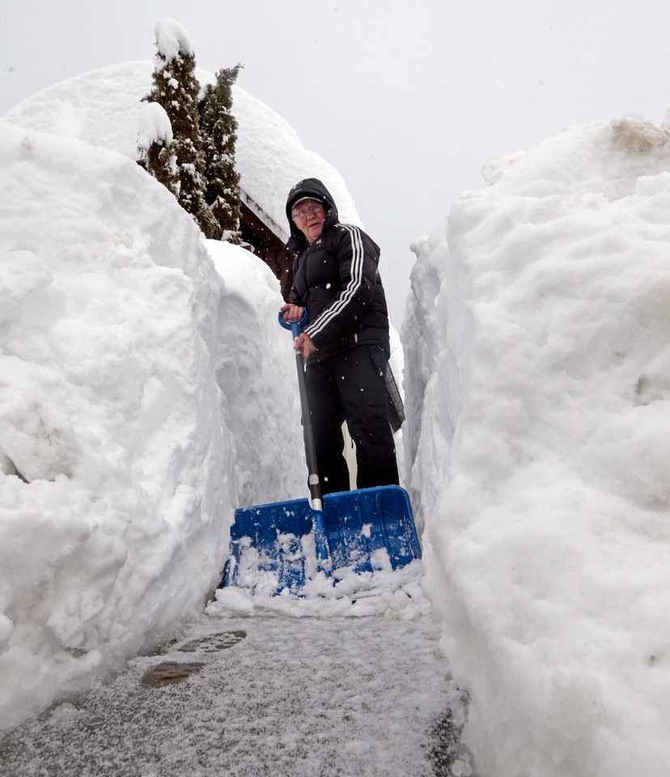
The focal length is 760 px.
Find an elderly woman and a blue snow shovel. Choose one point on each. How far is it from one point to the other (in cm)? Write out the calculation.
Elderly woman: pixel (340, 338), depth ≈ 307.1 cm
Blue snow shovel: pixel (319, 526), depth ≈ 254.3 cm
Difference across the image ≈ 66.4 cm
Depth difference = 307.1 - 254.3 = 52.8 cm
Total distance = √(difference across the image² + depth difference²) = √(66.4² + 52.8²) = 84.8 cm
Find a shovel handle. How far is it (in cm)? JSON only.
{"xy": [308, 426], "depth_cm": 290.5}
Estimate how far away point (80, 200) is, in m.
2.490
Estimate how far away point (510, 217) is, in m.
2.093
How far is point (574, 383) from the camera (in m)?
1.863
